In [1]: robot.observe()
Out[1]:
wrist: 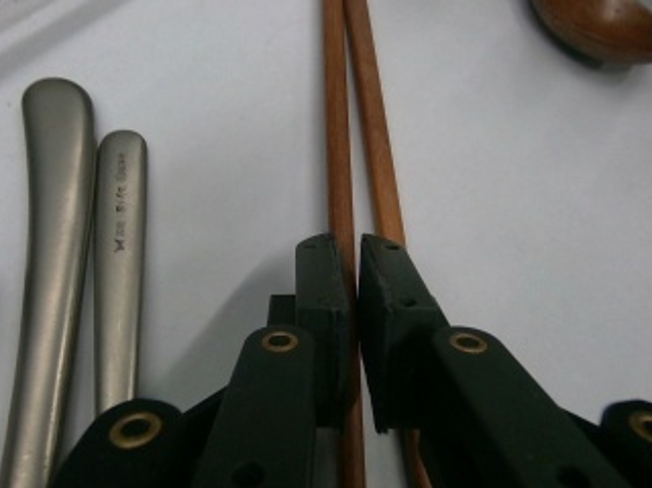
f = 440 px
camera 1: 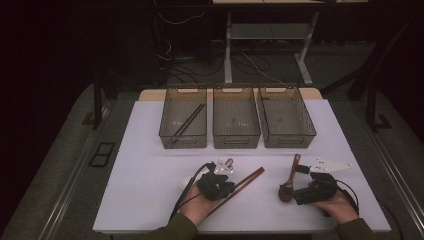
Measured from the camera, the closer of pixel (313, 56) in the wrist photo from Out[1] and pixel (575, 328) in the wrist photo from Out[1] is pixel (575, 328) in the wrist photo from Out[1].
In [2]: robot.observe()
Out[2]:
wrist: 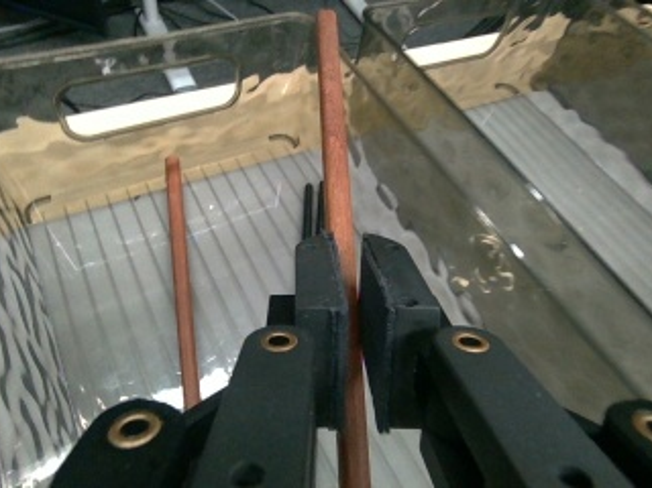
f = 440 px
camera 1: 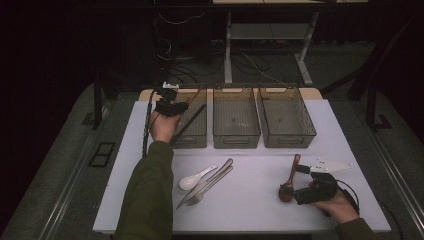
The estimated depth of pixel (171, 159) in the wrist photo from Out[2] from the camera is 22.8 centimetres.
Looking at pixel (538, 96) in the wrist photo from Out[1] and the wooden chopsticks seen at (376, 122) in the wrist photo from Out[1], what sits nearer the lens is the wooden chopsticks seen at (376, 122) in the wrist photo from Out[1].
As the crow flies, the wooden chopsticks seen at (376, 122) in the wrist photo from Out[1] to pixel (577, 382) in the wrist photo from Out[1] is 9.1 centimetres.
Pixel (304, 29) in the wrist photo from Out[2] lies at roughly 20.7 centimetres from the camera.
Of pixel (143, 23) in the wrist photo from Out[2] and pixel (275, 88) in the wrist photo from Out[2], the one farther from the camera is pixel (143, 23) in the wrist photo from Out[2].
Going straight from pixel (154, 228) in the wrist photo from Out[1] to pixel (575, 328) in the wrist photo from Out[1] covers 11.8 centimetres.
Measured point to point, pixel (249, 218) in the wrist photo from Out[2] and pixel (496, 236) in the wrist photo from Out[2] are 12.2 centimetres apart.
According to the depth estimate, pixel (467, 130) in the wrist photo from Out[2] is 18.0 centimetres from the camera.
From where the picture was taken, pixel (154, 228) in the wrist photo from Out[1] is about 11.3 centimetres away.
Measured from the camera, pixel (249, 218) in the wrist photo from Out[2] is 22.6 centimetres away.
